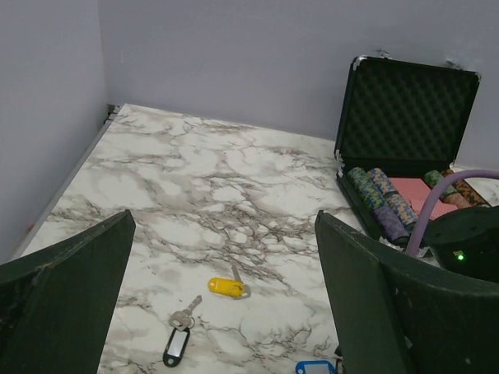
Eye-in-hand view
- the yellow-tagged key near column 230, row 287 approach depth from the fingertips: 8.8cm.
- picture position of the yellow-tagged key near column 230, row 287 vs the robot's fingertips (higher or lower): Lower.
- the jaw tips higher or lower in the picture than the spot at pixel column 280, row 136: Lower.
